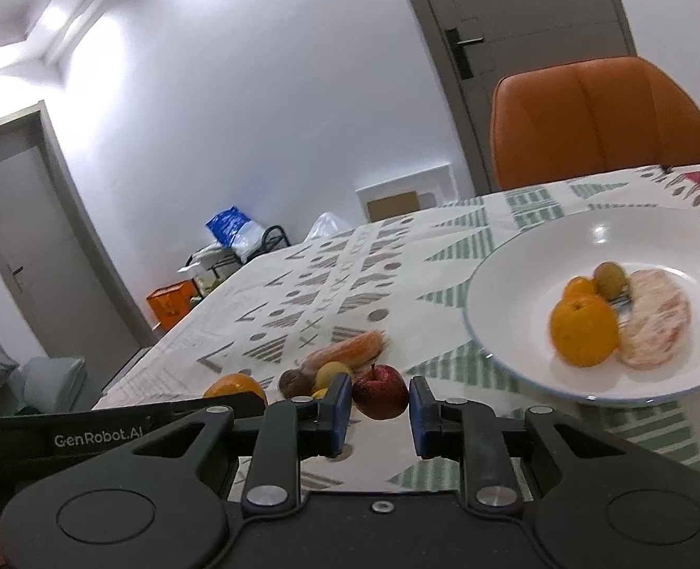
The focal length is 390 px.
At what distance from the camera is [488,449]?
0.070 m

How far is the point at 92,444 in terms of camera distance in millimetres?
101

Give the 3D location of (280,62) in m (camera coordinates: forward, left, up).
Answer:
(1.601, 0.344, 1.034)

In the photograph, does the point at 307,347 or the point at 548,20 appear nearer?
the point at 307,347

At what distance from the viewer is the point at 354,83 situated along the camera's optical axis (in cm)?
156.2

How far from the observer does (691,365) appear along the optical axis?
5.63 inches

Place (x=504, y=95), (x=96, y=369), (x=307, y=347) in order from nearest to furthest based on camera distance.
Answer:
(x=307, y=347) < (x=504, y=95) < (x=96, y=369)

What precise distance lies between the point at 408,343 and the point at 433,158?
150.5cm

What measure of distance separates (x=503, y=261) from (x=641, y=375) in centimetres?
13.3

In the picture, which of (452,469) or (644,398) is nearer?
(644,398)

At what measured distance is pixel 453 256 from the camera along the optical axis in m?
0.371

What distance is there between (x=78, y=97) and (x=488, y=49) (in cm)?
257.2

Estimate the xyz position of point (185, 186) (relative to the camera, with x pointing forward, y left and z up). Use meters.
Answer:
(2.100, 0.969, 0.569)

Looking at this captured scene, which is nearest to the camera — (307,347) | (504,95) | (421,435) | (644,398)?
(421,435)

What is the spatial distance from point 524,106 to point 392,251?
43.3 centimetres

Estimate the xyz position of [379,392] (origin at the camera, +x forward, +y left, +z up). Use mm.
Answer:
(124, -9, -35)

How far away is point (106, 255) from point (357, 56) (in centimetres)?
211.0

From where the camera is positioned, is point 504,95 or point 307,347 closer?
point 307,347

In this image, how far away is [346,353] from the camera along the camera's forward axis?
27.6 centimetres

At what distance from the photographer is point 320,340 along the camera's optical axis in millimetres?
330

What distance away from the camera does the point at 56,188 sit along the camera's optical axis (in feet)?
6.963

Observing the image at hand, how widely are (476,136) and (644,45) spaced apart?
0.855 meters

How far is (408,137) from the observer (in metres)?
1.611
